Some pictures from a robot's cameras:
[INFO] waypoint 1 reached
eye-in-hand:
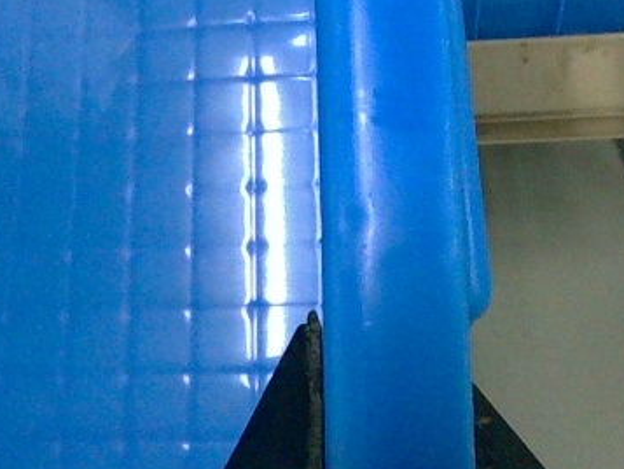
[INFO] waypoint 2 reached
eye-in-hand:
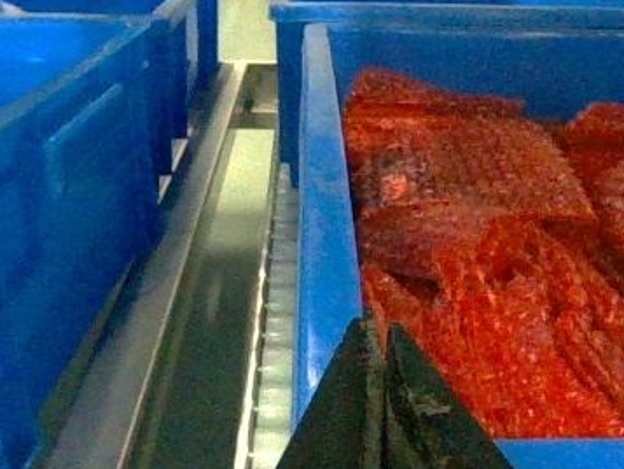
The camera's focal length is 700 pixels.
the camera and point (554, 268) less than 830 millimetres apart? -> yes
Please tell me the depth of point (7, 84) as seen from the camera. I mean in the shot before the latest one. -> roughly 256 millimetres
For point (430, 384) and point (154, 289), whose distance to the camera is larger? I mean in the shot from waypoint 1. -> point (154, 289)
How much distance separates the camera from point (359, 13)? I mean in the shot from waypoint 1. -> roughly 85 millimetres
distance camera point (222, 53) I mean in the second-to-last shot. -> roughly 255 millimetres
